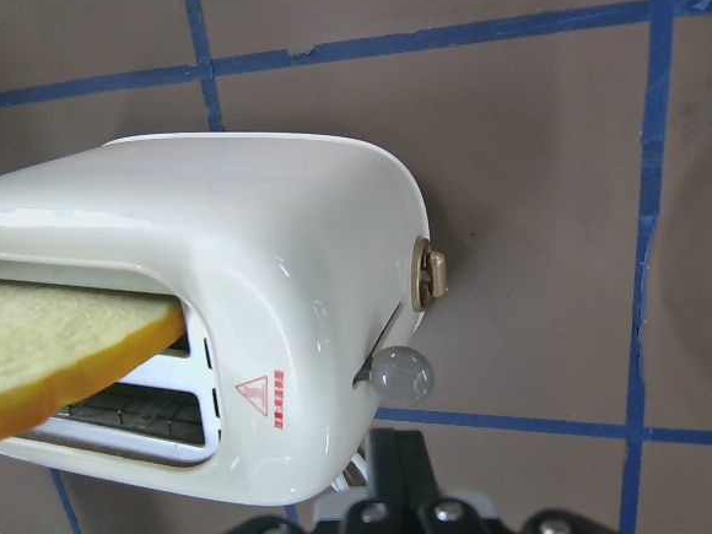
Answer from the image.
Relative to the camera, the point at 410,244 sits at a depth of 11.4 in.
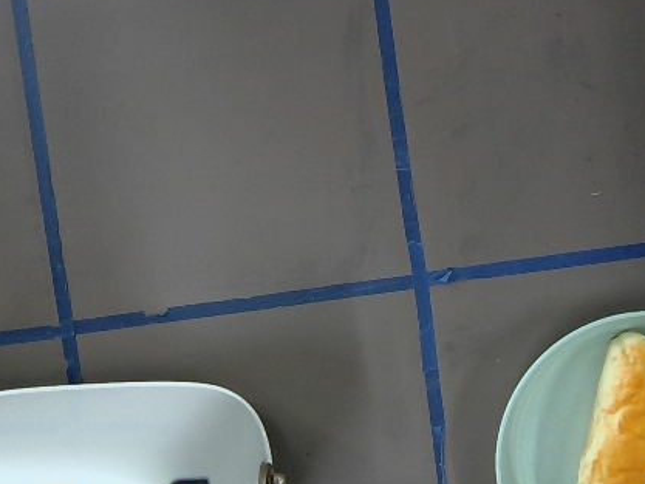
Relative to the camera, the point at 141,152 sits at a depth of 19.5 in.
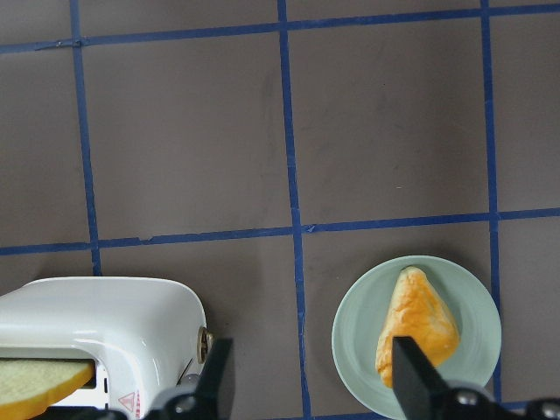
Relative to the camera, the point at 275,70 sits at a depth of 18.6 in.
